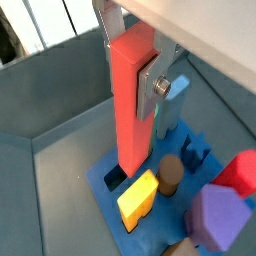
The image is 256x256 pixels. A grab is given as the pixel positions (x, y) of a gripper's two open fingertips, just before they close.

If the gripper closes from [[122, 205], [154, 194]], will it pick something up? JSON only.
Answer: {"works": false, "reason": "too_narrow"}

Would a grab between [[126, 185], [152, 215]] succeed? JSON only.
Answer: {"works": true}

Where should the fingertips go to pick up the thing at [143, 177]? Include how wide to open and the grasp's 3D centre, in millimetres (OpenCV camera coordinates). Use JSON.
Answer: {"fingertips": [[128, 184], [147, 218]], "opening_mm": 44, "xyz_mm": [18, 78, 222]}

